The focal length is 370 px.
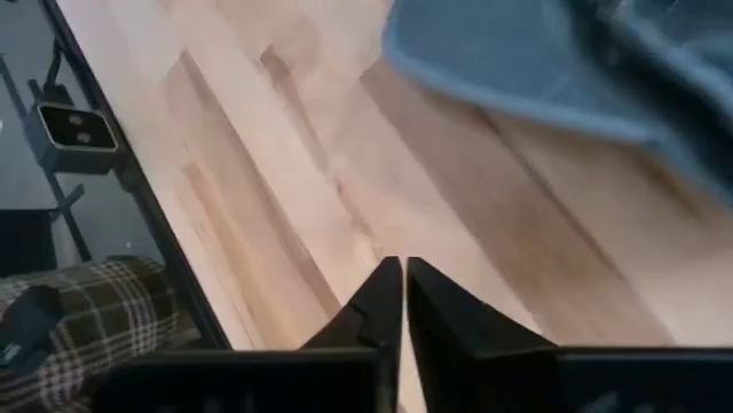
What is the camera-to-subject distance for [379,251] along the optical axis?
0.215 m

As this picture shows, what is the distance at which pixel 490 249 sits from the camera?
0.619 feet

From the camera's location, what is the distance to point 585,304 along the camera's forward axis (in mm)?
171

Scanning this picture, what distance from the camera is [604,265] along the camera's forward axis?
16.8 cm

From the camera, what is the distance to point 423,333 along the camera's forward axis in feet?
0.270

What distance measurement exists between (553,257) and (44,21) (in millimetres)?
488

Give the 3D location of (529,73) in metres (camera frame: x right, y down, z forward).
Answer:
(0.067, -0.057, 0.158)

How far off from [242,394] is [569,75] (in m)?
0.166

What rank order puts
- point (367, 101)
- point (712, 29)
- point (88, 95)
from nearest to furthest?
1. point (712, 29)
2. point (367, 101)
3. point (88, 95)

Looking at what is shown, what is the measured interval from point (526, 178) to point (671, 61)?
0.070m

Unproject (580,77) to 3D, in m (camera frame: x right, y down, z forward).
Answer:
(0.084, -0.053, 0.150)

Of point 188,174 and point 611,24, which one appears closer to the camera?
point 611,24

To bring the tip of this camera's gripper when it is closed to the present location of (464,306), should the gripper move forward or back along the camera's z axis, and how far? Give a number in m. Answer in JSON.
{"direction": "back", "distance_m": 0.037}

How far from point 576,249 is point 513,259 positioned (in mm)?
29

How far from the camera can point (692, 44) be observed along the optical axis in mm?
134

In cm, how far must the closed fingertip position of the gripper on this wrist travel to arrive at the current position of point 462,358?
5.0

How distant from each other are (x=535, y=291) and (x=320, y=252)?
0.408 feet

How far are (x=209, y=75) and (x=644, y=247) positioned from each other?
28.5 centimetres

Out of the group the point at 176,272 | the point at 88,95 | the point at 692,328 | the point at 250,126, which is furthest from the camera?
the point at 88,95

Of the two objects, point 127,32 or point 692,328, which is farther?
point 127,32

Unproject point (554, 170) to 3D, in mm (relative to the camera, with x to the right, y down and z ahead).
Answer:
(86, -17, 175)

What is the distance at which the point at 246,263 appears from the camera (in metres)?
0.256

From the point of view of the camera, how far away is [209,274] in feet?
0.892

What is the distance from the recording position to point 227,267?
264mm

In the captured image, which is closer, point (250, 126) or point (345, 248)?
point (345, 248)

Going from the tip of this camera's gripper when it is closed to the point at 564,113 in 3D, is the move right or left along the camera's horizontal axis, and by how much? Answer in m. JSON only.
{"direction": "right", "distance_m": 0.061}

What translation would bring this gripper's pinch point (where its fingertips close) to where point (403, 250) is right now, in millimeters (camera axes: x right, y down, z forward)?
(6, 6, 99)
